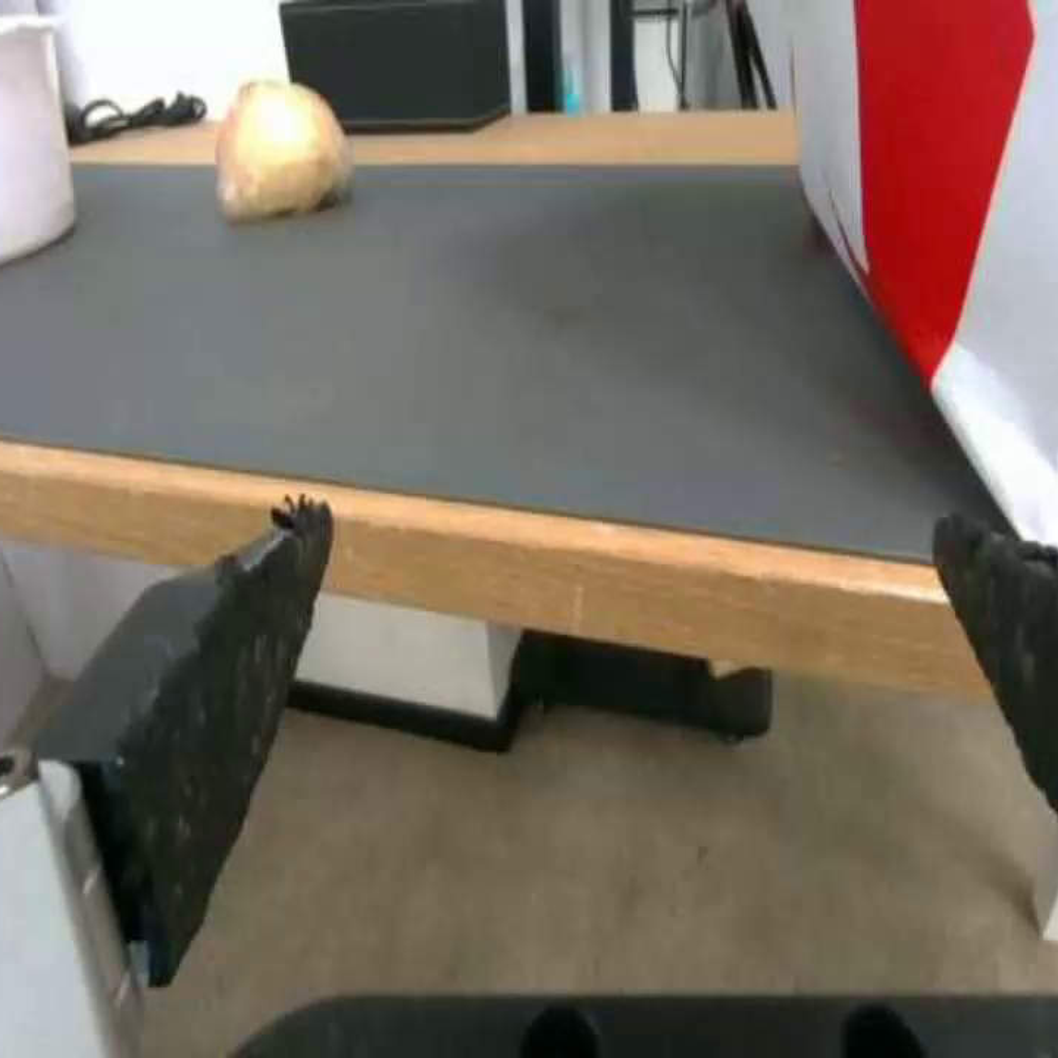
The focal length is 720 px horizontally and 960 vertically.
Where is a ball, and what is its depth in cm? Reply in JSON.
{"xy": [281, 147], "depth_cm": 44.7}
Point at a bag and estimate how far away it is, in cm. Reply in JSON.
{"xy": [1039, 221], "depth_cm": 16.2}
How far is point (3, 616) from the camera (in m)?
1.342
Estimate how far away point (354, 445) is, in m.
0.248
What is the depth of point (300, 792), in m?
1.158
